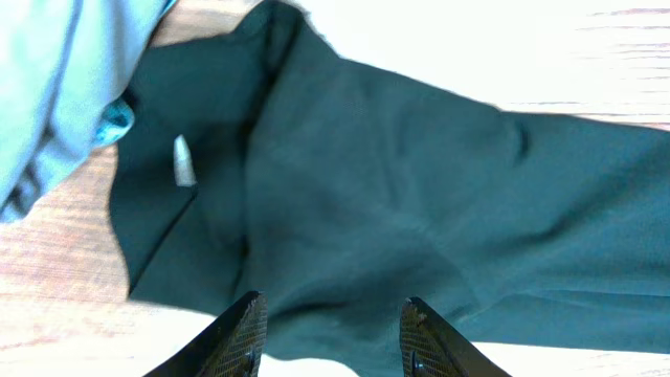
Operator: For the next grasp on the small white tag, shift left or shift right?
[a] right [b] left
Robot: b
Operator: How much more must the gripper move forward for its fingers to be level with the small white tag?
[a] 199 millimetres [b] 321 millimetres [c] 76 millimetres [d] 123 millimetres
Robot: d
